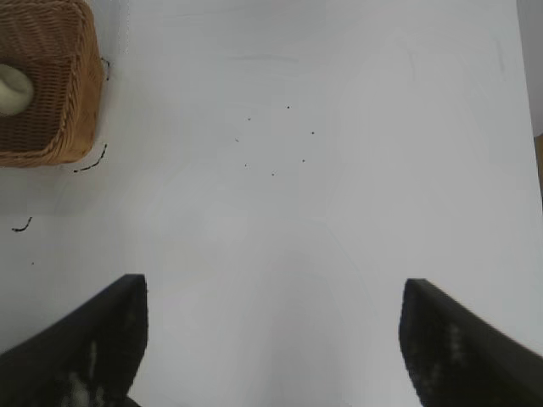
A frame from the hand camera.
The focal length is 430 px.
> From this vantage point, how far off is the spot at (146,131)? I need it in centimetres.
50.1 cm.
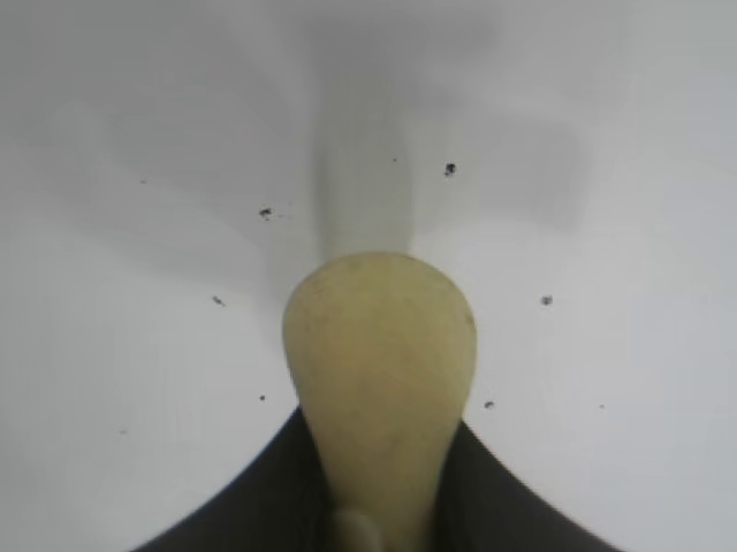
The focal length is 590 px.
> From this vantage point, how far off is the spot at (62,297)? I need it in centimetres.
15.6 cm.
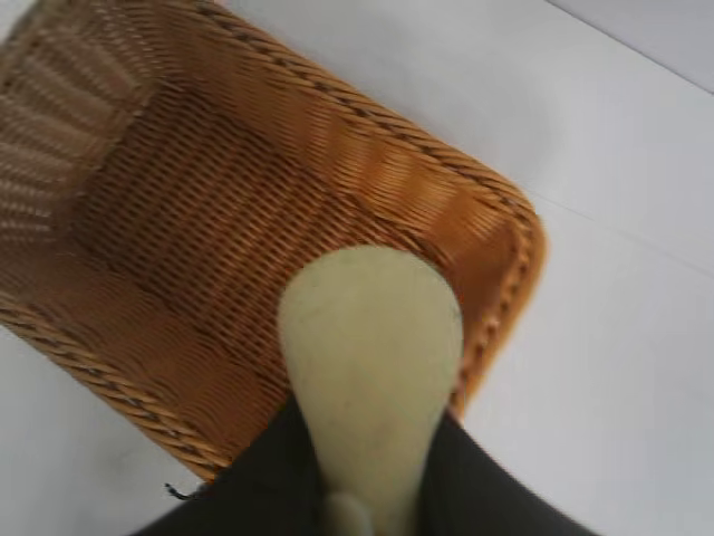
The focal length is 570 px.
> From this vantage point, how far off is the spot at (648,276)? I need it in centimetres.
33.6 cm.
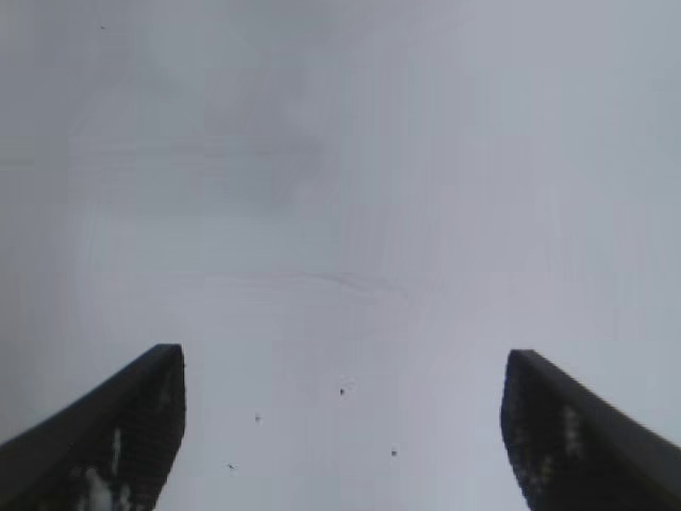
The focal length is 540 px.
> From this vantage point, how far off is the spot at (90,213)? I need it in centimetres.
28.5 cm.
